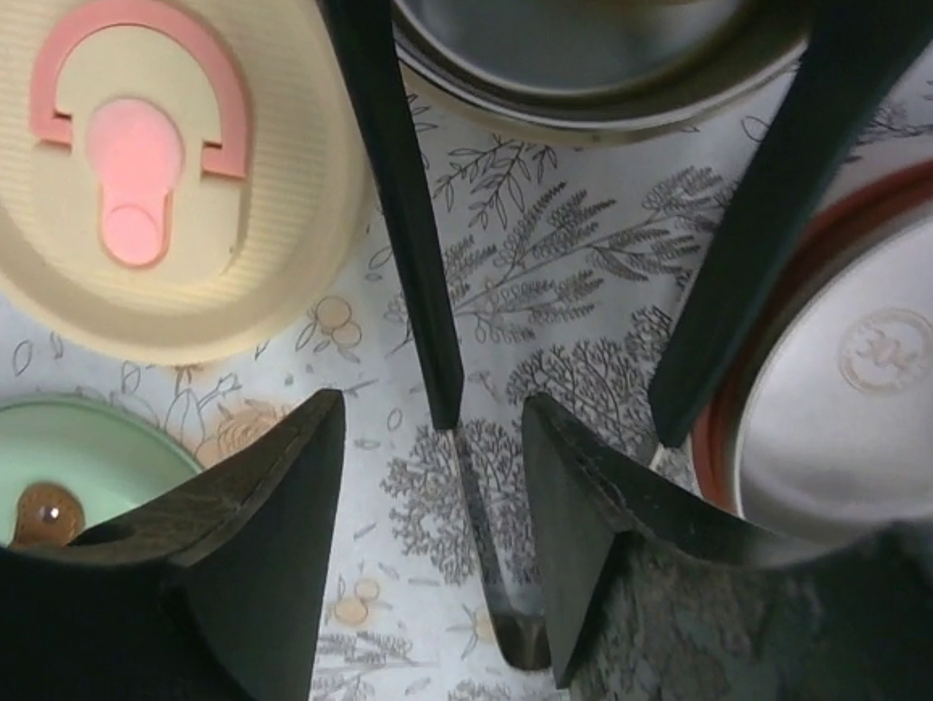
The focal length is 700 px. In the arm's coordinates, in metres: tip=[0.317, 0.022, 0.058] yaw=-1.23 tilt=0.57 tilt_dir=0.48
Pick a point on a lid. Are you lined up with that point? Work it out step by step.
Lid: at (65, 444)
Going straight down, the gripper lands at: (449, 329)
Gap right in the image ≈ -0.110 m
Gap up in the image ≈ -0.032 m
Image right, in the arm's axes = (cos(yaw), sin(yaw)) = (cos(-1.23), sin(-1.23)) = (0.334, -0.942)
Image up, in the arm's axes = (-sin(yaw), cos(yaw)) = (0.942, 0.334)
Move = gap right × image right + gap up × image up = -0.110 × (0.334, -0.942) + (-0.032) × (0.942, 0.334) = (-0.067, 0.093) m
Target = tip + move = (0.317, 0.022) + (-0.067, 0.093) = (0.250, 0.115) m
Length of the move = √((-0.067)² + 0.093²) = 0.115 m
Lined up (within 0.02 m)? 0.115 ≥ 0.02, so no
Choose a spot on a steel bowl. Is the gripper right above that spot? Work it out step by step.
Steel bowl: at (911, 402)
Going straight down, the gripper lands at: (449, 329)
Gap right in the image ≈ 0.125 m
Gap up in the image ≈ -0.016 m
Image right, in the arm's axes = (cos(yaw), sin(yaw)) = (cos(-1.23), sin(-1.23)) = (0.334, -0.942)
Image up, in the arm's axes = (-sin(yaw), cos(yaw)) = (0.942, 0.334)
Move = gap right × image right + gap up × image up = 0.125 × (0.334, -0.942) + (-0.016) × (0.942, 0.334) = (0.027, -0.123) m
Target = tip + move = (0.317, 0.022) + (0.027, -0.123) = (0.344, -0.101) m
Length of the move = √(0.027² + (-0.123)²) = 0.126 m
Lined up (within 0.02 m)? 0.126 ≥ 0.02, so no
